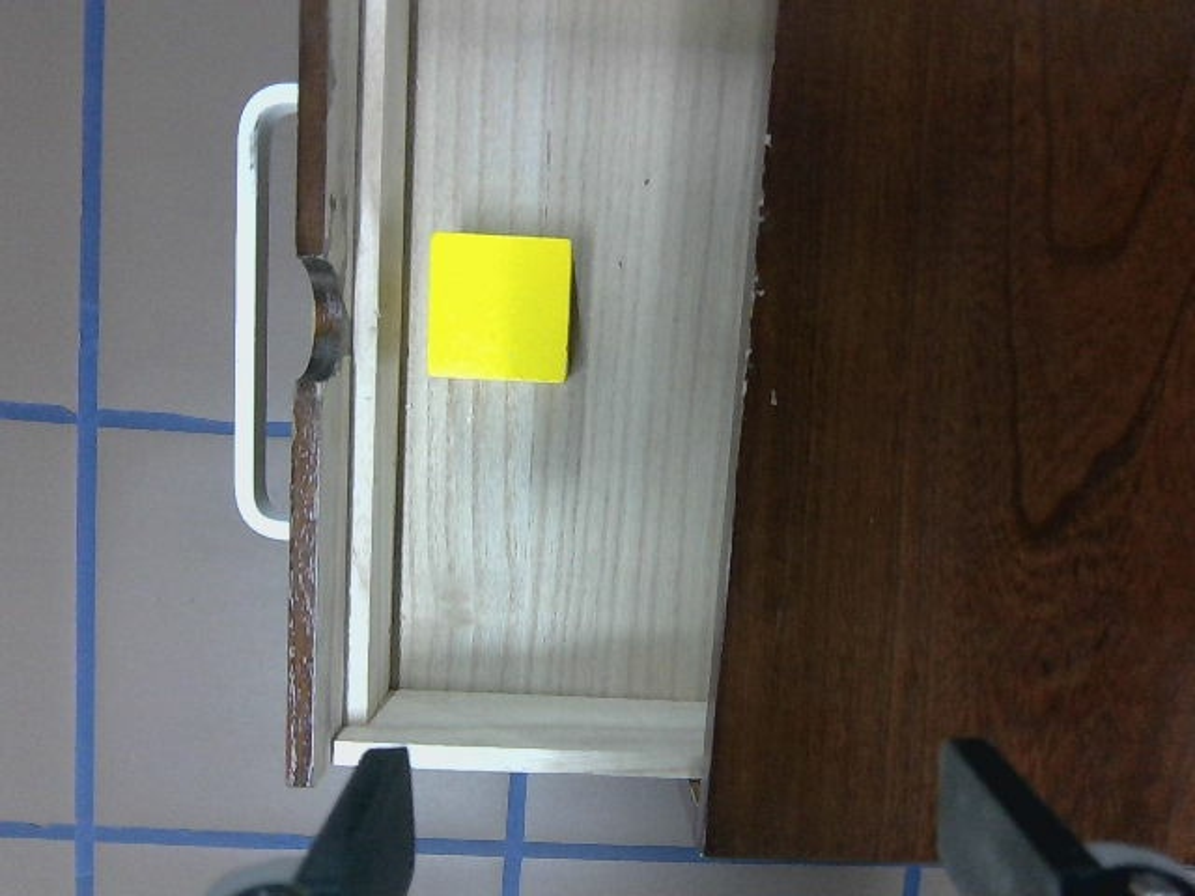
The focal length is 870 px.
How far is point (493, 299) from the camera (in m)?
0.295
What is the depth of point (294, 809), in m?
0.490
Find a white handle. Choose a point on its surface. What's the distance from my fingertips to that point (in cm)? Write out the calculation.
Where the fingertips would meet: pixel (669, 761), depth: about 16.0 cm
White handle: pixel (275, 101), depth: about 30.2 cm
Ahead = object depth - fingertip depth = 30.2 - 16.0 = 14.2 cm
Right of the fingertips: about -12.7 cm
Down from the fingertips: about -18.0 cm
Total distance = sqrt(ahead^2 + right^2 + down^2) = sqrt(14.2^2 + (-12.7)^2 + (-18.0)^2) = 26.2 cm
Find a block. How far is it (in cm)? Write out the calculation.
Location: (499, 299)
Edges: (495, 380), (502, 236)
Apparent size = sqrt((502 - 495)^2 + (380 - 236)^2) = 144 px
Real size: about 4.9 cm
Depth = focal length * real size / apparent size = 870 * 4.9 / 144 = 29.6 cm
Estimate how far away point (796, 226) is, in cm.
26.2
